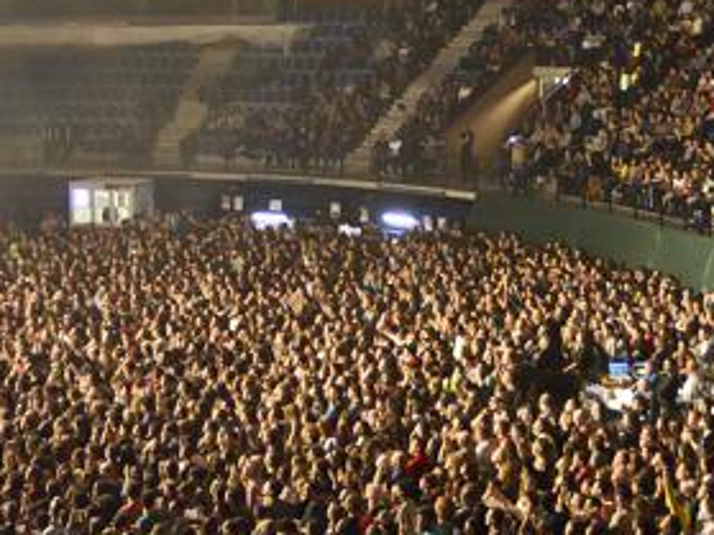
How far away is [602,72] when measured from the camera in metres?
34.7

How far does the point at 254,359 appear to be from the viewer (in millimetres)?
19809

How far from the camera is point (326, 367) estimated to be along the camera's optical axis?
19.1 meters

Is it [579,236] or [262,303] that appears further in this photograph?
[579,236]

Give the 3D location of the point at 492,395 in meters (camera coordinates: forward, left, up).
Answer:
(18.50, -1.24, -1.17)

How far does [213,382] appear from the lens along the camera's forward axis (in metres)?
19.1

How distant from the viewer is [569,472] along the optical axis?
14.2 meters

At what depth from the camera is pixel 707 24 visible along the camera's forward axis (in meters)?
33.8

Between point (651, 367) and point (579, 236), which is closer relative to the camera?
point (651, 367)

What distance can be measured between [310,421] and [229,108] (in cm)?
2615

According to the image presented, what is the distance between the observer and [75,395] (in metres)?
19.3

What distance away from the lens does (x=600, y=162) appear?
31.3m

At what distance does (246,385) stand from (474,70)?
21148 millimetres

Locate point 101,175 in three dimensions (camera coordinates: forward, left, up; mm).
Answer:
(41775, 5271, 1896)

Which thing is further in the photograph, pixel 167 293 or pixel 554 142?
pixel 554 142

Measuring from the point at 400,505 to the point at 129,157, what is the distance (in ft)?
94.7

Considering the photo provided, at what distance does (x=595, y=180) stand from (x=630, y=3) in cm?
708

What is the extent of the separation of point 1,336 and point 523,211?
11.7 meters

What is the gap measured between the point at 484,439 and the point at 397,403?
2.35 meters

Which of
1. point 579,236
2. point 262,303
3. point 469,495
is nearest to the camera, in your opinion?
point 469,495

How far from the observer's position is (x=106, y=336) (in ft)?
71.5

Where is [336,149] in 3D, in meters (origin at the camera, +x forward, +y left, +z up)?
(39.18, 0.40, 2.27)

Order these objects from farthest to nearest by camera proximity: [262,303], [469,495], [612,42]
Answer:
[612,42] > [262,303] > [469,495]
